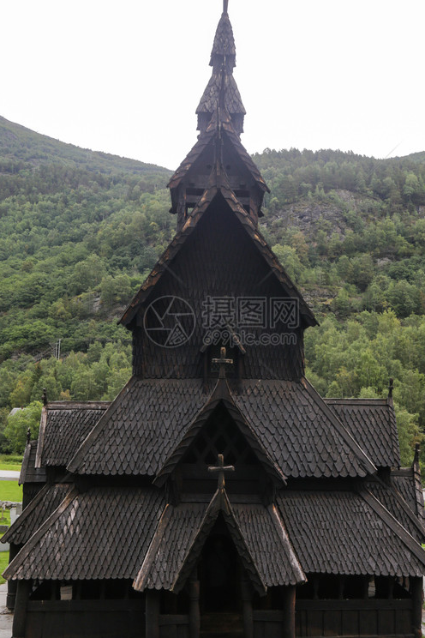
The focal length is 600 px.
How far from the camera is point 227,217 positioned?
15.1 meters

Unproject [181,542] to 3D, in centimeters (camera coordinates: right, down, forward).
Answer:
(-62, 441, 1187)

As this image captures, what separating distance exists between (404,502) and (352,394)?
5625 cm

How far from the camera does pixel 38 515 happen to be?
1429cm

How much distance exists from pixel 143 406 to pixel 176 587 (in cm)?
427

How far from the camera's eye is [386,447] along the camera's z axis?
1438cm

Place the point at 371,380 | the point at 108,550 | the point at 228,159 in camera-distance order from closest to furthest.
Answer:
the point at 108,550 → the point at 228,159 → the point at 371,380

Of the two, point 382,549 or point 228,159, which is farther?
point 228,159

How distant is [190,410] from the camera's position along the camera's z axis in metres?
13.9

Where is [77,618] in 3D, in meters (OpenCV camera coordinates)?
(-2.76, 6.12, 12.30)

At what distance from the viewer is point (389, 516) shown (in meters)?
13.1

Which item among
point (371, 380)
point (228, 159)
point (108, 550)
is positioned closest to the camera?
point (108, 550)

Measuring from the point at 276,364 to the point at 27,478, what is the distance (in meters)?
7.44

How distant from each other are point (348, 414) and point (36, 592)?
8.31 meters

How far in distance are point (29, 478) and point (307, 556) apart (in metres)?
7.98

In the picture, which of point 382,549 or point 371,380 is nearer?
point 382,549

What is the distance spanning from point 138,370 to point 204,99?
25.3 feet

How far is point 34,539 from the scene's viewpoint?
12382 millimetres

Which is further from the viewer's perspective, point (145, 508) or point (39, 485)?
point (39, 485)

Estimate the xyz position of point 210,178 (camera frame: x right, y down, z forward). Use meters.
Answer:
(-0.05, -3.50, 15.08)

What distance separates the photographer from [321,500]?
43.9ft

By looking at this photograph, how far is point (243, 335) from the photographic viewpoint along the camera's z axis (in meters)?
14.5

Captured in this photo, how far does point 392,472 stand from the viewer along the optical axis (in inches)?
591
